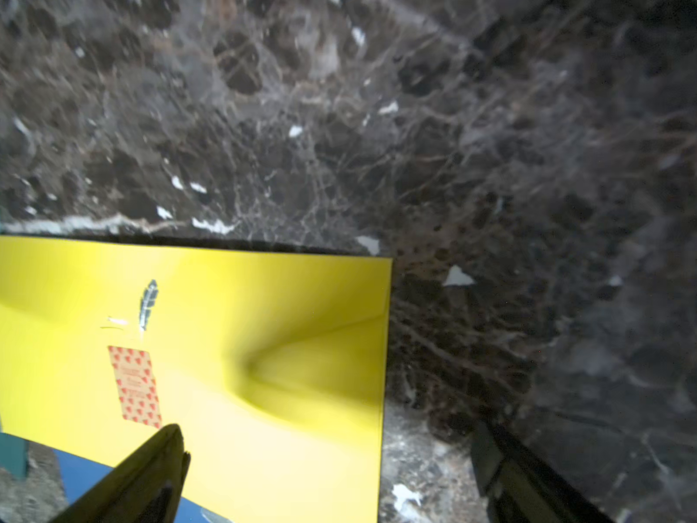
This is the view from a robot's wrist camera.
How far does the matte yellow envelope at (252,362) sit to either side of the jaws? No need to be exact. left by 3 centimeters
Would moving the gripper 5 centimeters in its pointing direction leave it still before the matte yellow envelope? no
